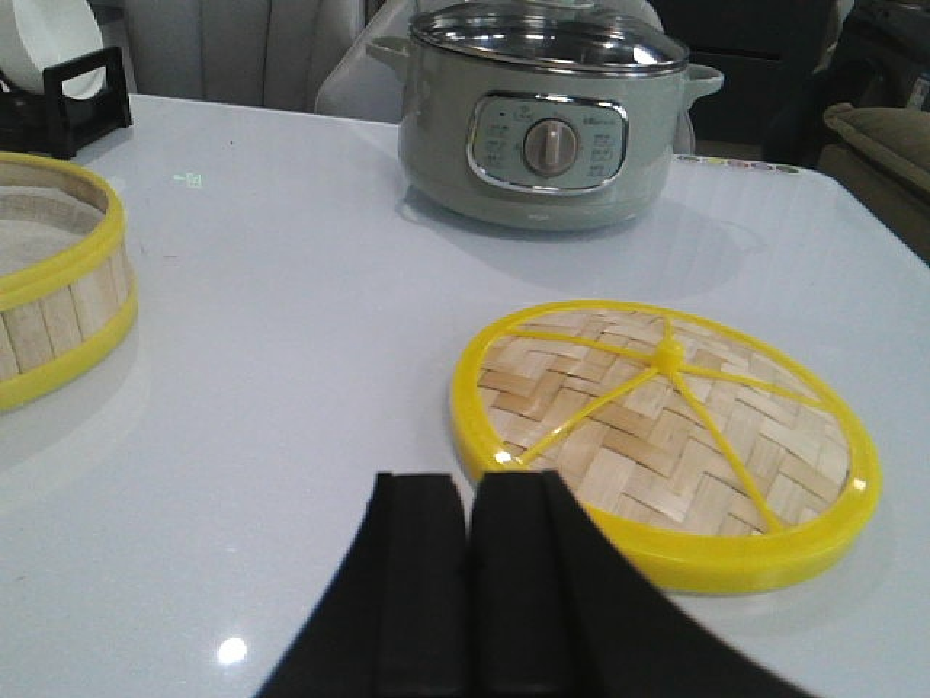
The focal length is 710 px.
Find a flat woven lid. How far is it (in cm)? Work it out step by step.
Pixel: (661, 438)
Endpoints: (481, 331), (850, 543)
Span in pixels = sqrt((850 - 481)^2 + (543 - 331)^2) = 426 px
Real span ≈ 21.5 cm
Depth = focal length * real span / span in pixels = 710 * 21.5 / 426 = 35.8 cm
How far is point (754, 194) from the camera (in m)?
0.749
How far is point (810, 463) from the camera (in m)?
0.343
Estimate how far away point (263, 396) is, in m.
0.392
